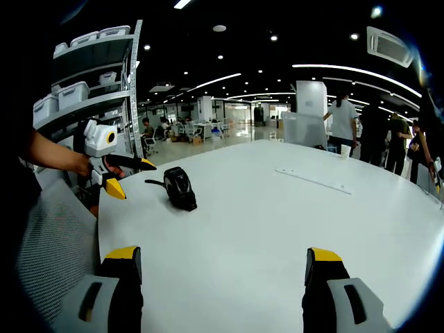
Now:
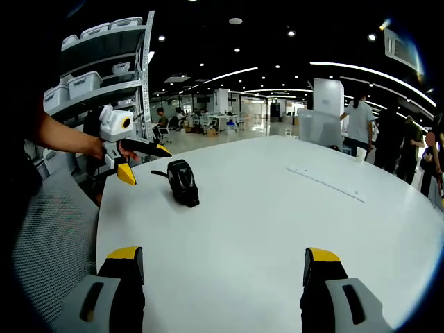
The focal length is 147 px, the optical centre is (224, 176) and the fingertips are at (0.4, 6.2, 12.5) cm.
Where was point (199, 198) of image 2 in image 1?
[196, 202]
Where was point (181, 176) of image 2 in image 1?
[178, 182]
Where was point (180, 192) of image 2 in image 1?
[178, 197]
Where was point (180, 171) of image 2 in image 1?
[177, 177]
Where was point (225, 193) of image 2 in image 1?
[219, 197]
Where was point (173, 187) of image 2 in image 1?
[170, 194]
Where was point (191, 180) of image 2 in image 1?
[188, 185]
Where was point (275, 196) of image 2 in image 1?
[266, 196]
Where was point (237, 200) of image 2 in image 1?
[232, 202]
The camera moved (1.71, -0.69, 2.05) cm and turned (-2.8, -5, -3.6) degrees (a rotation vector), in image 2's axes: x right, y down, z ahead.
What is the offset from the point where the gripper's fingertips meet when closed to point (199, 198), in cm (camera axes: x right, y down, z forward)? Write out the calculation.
Same point in image 1: (196, 202)
Lens distortion: small
With the camera's turn undone = (196, 202) rotated by (2.8, 5, 3.6) degrees = (208, 193)
Disparity in x = 208 - 199 = 9 px, too small to triangulate
Depth by eye ≈ 32.6 cm
Right of the camera = (x - centre x) × depth / focal length = (199 - 224) × 32.6 / 147 = -5.5 cm
Down from the camera = (y - centre y) × depth / focal length = (198 - 176) × 32.6 / 147 = 4.9 cm
From the fingertips = (right, down, depth) - fingertips = (-5.5, 4.9, 32.6) - (0.4, 6.2, 12.5) = (-5.9, -1.3, 20.1) cm
Is that point where the fingertips would close? no
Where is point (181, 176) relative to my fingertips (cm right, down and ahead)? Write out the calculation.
Same point in image 1: (178, 182)
Lens distortion: small
With the camera's turn undone = (178, 182) rotated by (2.8, 5, 3.6) degrees = (192, 172)
Disparity in x = 192 - 181 = 11 px
Pixels from centre = 192 - 224 = -32 px
Depth = (focal length × move right - pixels from centre × move ahead) / disparity = (147 × 1.71 - (-32) × 2.05) / 11 = (251.37 - (-65.6)) / 11 = 316.97 / 11 = 28.8 cm
Right of the camera ≈ -8.6 cm
Down from the camera ≈ -0.1 cm
From the fingertips = (right, down, depth) - fingertips = (-8.6, -0.1, 28.8) - (0.4, 6.2, 12.5) = (-9.0, -6.3, 16.3) cm
Is that point where the fingertips would close? no
